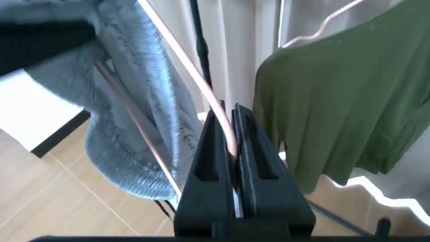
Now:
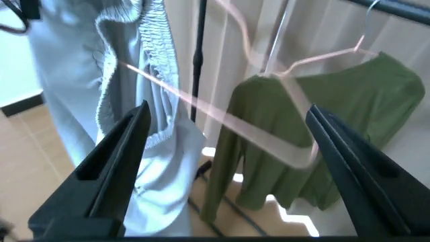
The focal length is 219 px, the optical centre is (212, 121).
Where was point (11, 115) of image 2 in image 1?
[43, 155]
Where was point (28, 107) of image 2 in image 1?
[55, 143]
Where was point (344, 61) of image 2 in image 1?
[374, 1]
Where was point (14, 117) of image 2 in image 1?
[46, 156]
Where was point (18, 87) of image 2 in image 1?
[40, 127]
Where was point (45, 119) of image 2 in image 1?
[73, 150]
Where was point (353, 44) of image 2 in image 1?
out of view
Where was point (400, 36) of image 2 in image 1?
out of view
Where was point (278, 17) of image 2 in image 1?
out of view
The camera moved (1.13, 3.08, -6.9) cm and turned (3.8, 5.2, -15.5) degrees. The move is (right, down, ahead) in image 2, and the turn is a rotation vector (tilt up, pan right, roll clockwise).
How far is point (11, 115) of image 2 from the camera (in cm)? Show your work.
Match in image 1: (43, 155)
Lens distortion: small
With the camera's turn undone = (43, 155) rotated by (-3.8, -5.2, 15.5) degrees = (2, 120)
Shift in x = 2 - 11 = -9 px, too small to triangulate
Depth by eye: about 151.6 cm
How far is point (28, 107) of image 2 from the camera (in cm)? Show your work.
Match in image 1: (55, 143)
Lens distortion: small
With the camera's turn undone = (55, 143) rotated by (-3.8, -5.2, 15.5) degrees = (20, 111)
Shift in x = 20 - 28 = -8 px, too small to triangulate
Depth by eye: about 158.2 cm
